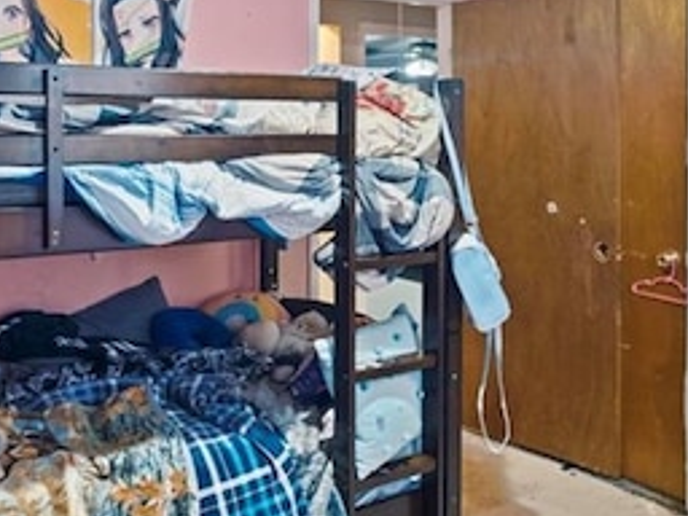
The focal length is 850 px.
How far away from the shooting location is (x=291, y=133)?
6.63ft

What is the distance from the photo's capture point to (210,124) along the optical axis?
6.16 feet

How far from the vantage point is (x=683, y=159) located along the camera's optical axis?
322 cm

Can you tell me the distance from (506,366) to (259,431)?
2.02m

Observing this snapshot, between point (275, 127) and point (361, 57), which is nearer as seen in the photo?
point (275, 127)

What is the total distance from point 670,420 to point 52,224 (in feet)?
8.36

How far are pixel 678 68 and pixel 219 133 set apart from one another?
203 cm

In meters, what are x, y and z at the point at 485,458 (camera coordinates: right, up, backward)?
(0.58, -0.84, -3.73)

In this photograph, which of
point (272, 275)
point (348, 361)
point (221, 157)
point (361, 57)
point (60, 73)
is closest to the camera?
point (60, 73)

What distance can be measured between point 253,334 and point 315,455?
65 cm

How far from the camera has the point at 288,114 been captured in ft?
7.54

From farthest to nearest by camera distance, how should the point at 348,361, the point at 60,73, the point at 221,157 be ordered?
the point at 348,361 → the point at 221,157 → the point at 60,73

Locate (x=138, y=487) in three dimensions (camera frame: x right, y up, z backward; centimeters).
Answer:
(-43, -47, -173)

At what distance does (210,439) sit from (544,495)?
6.05 feet

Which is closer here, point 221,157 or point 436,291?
point 221,157

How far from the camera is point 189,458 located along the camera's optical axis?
184 centimetres

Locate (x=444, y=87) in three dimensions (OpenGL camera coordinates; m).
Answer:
(0.27, 0.48, -2.37)

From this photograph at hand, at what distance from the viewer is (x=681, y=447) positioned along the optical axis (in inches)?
129

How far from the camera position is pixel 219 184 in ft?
5.89

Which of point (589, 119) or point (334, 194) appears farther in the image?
point (589, 119)

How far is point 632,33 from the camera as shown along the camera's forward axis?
3.30 meters

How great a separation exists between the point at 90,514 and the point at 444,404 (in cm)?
112

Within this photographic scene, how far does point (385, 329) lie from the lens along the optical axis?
7.93 feet
